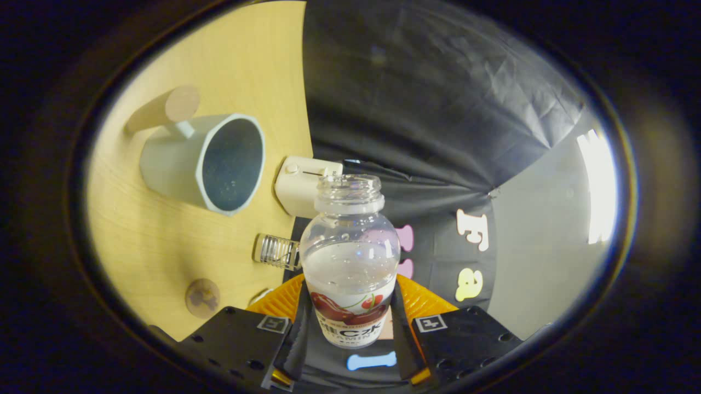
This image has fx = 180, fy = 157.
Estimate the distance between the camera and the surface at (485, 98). The surface at (485, 98) appears at a camera distance of 55.6 cm.
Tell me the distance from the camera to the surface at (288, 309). In this image, the depth of the surface at (288, 309) is roughly 8.3 cm.
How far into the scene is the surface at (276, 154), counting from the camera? The distance from the camera to the surface at (276, 154) comes out to 43.6 cm.
